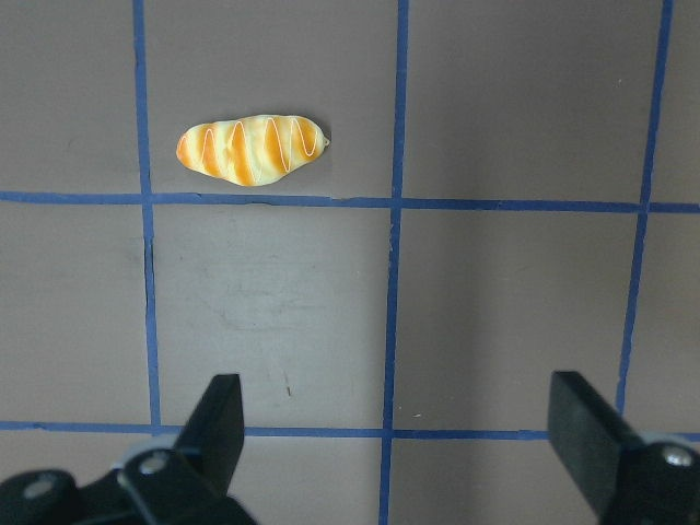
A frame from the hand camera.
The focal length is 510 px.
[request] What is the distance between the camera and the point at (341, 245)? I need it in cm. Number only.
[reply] 50.0
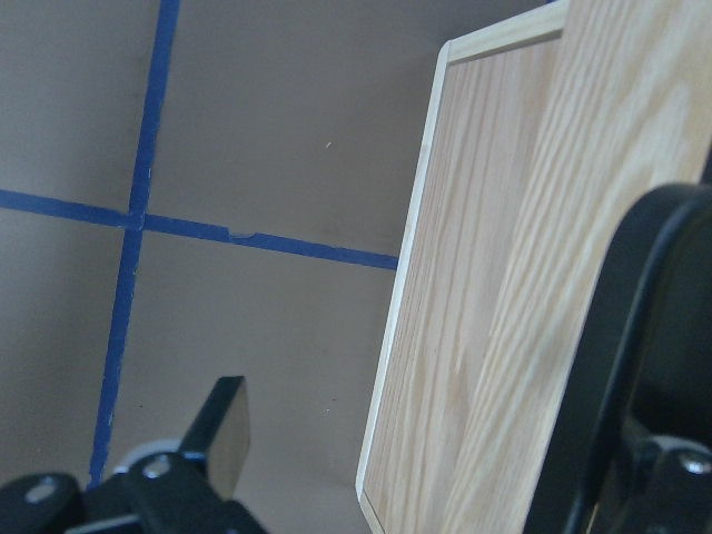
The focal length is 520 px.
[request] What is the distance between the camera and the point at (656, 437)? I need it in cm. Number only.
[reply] 11.2
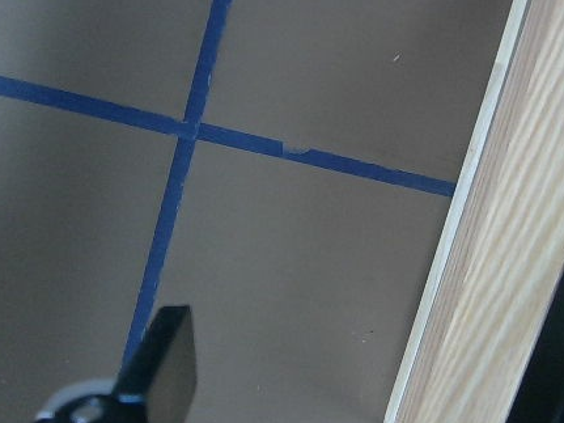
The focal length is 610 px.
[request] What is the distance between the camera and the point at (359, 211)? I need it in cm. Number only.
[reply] 38.4
